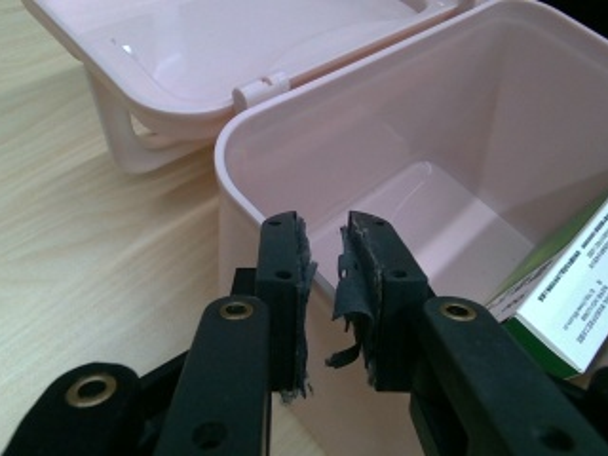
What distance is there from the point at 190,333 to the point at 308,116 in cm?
13.0

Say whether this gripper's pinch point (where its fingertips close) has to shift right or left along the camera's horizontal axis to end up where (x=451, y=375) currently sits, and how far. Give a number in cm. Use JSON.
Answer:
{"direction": "right", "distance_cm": 1.7}

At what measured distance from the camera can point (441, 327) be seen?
0.225 feet

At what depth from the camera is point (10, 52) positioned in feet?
1.00

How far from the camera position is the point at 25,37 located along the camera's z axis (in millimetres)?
319

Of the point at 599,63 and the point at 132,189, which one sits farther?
the point at 132,189

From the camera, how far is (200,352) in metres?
0.06

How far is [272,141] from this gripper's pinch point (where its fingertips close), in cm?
6.1

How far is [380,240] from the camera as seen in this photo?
0.306 feet

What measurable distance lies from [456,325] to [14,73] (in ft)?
1.17

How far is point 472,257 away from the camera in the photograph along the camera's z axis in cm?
28.2

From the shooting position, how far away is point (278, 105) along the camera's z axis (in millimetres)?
143

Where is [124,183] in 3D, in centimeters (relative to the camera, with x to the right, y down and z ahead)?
(-11.6, -2.9, 26.1)

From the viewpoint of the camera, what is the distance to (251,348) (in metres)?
0.06

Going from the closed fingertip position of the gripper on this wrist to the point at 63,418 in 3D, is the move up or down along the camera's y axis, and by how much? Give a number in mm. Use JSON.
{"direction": "down", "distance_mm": 17}

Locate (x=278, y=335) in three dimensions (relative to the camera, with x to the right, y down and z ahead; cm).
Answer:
(-0.5, 2.0, 7.8)

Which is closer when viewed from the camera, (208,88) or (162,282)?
(208,88)

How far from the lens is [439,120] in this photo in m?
0.27

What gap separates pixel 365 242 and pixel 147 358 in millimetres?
159

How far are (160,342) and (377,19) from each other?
0.23 metres

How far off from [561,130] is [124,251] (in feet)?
0.87

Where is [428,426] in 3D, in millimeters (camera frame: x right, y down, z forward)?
(21, 33, 70)

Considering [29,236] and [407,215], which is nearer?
[29,236]

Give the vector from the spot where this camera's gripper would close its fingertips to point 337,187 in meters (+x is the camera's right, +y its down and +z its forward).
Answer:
(0.014, -0.031, 0.124)

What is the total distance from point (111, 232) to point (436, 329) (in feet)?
0.72

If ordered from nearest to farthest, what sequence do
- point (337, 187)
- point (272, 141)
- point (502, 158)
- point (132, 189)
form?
point (272, 141)
point (337, 187)
point (132, 189)
point (502, 158)

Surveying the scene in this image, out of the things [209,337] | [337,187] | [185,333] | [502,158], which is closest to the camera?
[209,337]
